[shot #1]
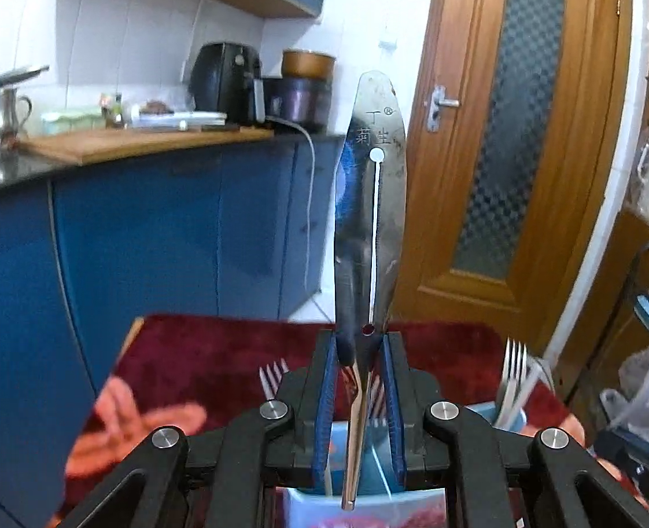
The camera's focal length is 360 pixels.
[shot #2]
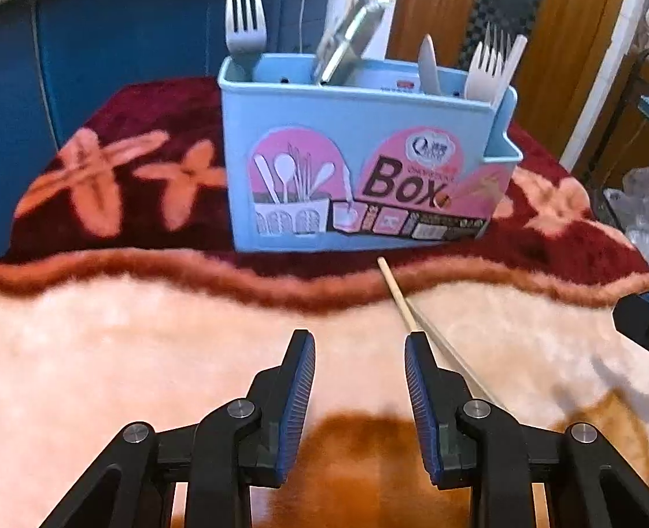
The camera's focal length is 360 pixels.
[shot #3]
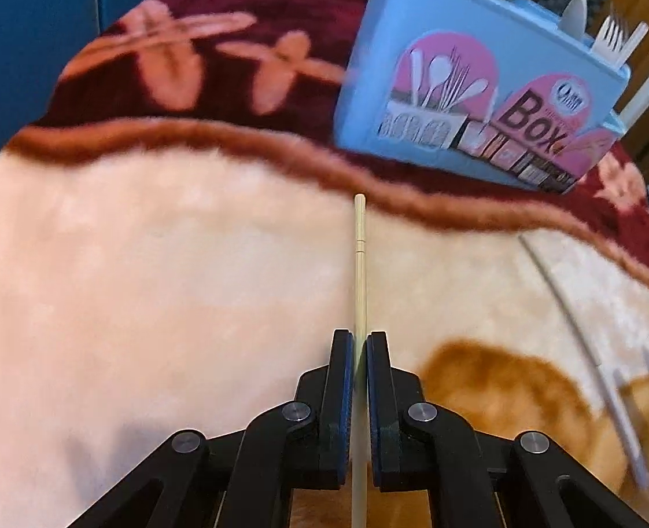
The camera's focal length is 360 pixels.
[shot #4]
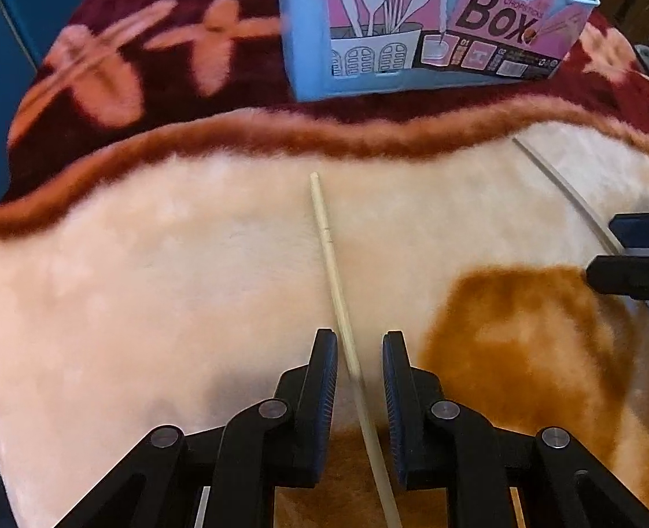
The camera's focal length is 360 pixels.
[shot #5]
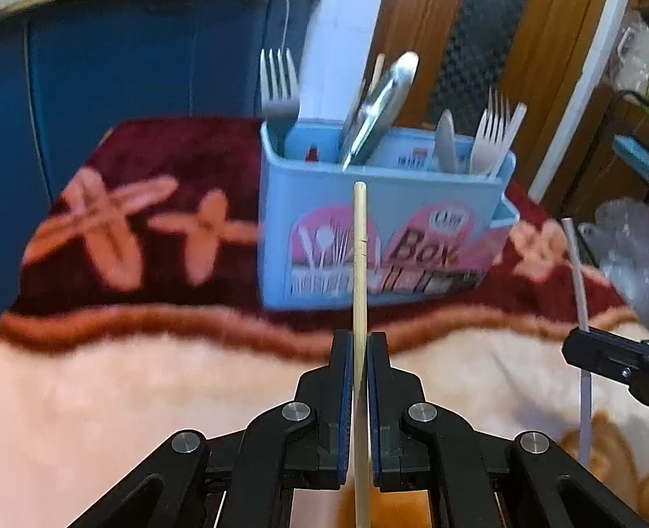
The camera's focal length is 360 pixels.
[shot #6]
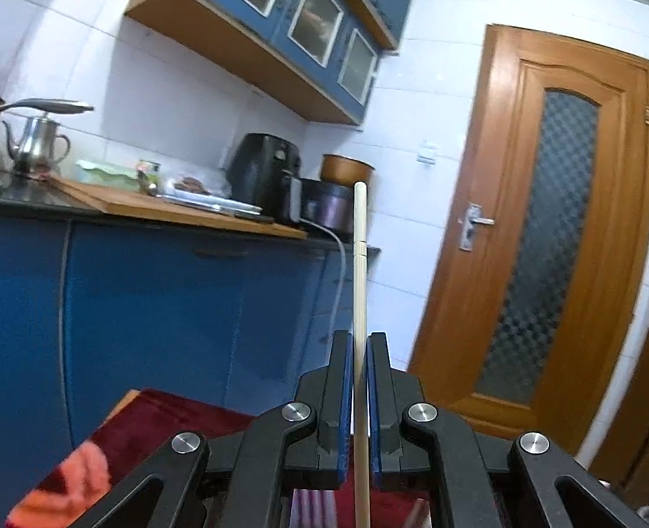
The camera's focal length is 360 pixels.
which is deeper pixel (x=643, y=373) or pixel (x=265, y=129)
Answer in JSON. {"estimate": "pixel (x=265, y=129)"}
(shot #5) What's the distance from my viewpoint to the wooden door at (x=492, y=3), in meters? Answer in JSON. {"estimate_m": 0.959}
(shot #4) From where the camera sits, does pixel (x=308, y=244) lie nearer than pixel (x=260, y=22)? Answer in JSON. {"estimate": true}
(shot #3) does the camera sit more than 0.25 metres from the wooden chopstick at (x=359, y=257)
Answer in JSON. {"estimate": false}
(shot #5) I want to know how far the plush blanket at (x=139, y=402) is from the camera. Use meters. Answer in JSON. {"estimate_m": 0.167}
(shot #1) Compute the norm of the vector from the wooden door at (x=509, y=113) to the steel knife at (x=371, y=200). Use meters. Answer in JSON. {"estimate_m": 1.337}
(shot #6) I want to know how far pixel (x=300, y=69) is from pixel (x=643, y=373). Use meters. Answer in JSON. {"estimate_m": 1.594}
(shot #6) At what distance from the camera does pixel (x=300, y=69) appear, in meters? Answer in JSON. {"estimate_m": 1.069}
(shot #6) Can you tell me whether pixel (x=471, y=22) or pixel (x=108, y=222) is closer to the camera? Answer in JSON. {"estimate": "pixel (x=108, y=222)"}
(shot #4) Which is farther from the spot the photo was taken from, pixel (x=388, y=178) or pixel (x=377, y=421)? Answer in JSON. {"estimate": "pixel (x=388, y=178)"}
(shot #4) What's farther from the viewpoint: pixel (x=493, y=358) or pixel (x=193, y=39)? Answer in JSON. {"estimate": "pixel (x=193, y=39)"}
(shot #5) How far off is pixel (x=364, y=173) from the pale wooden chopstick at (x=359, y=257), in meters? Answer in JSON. {"estimate_m": 0.055}
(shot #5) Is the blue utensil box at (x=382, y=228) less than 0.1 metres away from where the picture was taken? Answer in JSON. {"estimate": false}
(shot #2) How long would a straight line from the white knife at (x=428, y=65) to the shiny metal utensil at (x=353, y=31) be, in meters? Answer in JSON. {"estimate_m": 0.049}
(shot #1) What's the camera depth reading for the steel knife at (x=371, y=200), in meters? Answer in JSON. {"estimate_m": 0.113}
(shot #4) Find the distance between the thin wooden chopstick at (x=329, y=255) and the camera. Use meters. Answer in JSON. {"estimate_m": 0.136}
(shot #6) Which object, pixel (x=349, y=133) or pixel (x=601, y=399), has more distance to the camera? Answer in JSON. {"estimate": "pixel (x=349, y=133)"}
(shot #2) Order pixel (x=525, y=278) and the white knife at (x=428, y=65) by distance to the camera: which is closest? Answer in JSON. {"estimate": "white knife at (x=428, y=65)"}
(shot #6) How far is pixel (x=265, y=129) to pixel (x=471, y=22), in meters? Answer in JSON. {"estimate_m": 1.092}
